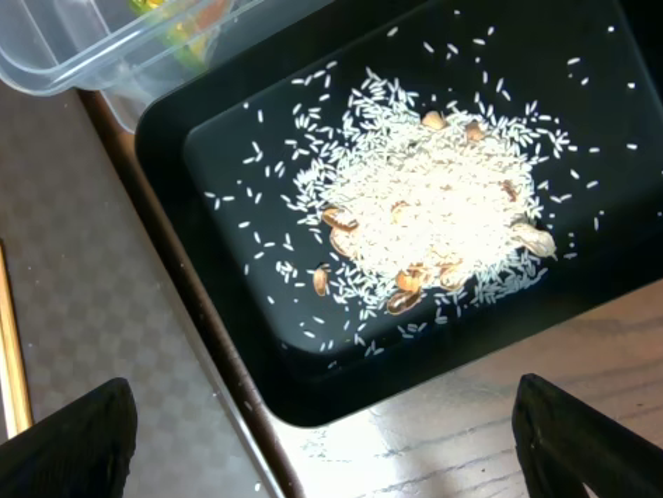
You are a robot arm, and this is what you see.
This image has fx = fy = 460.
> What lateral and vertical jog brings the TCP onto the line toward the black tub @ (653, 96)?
18.1 cm right, 4.6 cm up
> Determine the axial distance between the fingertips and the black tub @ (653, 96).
18.4 cm
